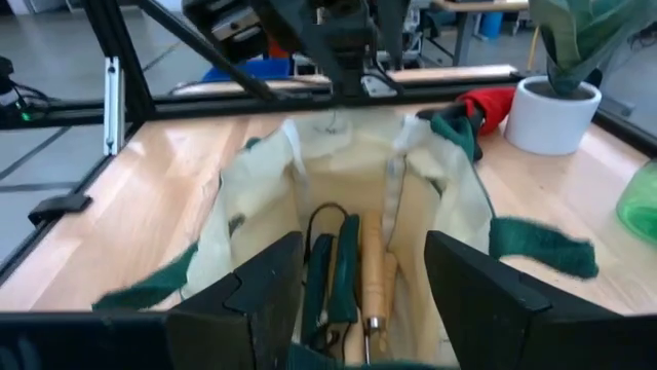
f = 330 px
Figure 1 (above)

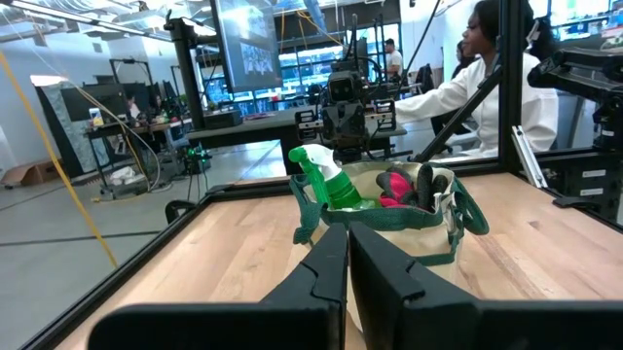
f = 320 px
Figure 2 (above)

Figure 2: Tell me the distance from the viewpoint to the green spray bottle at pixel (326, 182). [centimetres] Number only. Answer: 35.2
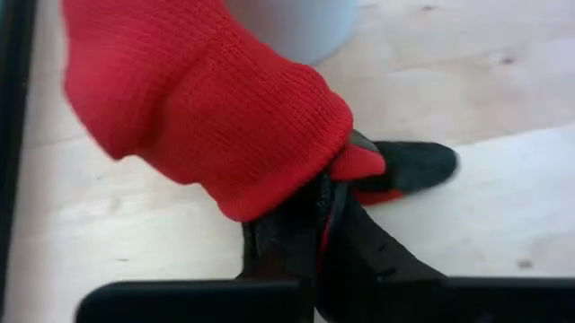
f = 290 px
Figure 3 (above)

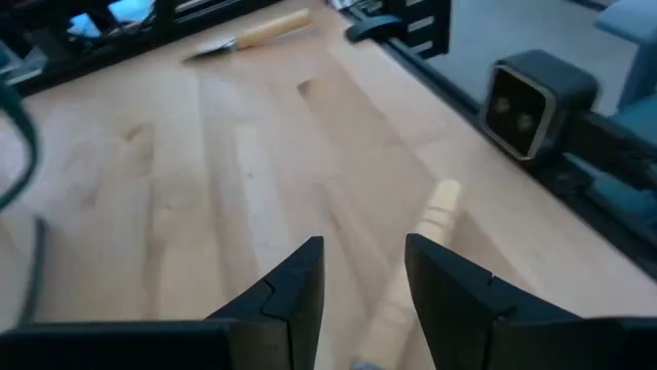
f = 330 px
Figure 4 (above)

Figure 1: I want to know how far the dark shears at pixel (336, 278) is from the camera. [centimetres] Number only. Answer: 23.5
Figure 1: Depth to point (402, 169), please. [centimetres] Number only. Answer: 24.2
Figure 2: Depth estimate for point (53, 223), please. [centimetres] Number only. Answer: 356.9
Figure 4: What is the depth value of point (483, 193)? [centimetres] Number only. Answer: 19.0
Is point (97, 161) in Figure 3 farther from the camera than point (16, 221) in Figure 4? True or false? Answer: false
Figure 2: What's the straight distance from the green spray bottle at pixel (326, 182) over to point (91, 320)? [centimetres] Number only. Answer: 35.7
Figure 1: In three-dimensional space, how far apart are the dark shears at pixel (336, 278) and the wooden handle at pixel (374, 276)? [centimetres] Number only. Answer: 3.1
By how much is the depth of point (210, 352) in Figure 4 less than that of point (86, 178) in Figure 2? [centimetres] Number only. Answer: 492.3
